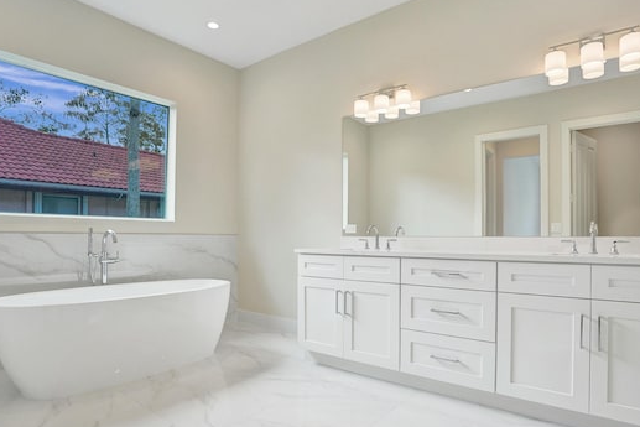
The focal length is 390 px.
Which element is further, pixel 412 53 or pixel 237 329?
pixel 237 329

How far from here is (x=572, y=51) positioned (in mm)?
2342

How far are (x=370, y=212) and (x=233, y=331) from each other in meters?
1.85

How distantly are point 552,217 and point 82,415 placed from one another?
289cm

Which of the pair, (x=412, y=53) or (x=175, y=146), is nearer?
(x=412, y=53)

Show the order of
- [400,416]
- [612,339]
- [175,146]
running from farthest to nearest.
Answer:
[175,146]
[400,416]
[612,339]

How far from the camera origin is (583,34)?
231 centimetres

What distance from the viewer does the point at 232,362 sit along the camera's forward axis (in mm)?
2915

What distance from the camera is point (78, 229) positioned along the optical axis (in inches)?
124

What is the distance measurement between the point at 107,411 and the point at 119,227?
66.7 inches

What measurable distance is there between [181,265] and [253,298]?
32.1 inches

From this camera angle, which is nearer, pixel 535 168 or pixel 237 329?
pixel 535 168

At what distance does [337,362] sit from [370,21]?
9.07 feet

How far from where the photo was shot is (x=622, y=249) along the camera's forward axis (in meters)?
2.10

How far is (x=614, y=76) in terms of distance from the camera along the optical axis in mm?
2200

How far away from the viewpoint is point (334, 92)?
355cm

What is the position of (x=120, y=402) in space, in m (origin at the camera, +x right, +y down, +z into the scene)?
(-1.12, 1.07, 2.21)

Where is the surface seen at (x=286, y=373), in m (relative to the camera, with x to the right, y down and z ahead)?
(-0.23, 1.12, 2.67)

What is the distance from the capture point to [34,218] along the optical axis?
293 centimetres

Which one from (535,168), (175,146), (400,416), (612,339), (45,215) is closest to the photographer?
(612,339)

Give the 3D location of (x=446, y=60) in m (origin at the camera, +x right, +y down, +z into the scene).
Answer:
(0.94, -1.13, 2.87)

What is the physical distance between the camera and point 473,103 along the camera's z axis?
2728mm

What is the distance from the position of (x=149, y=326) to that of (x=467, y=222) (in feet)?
7.41
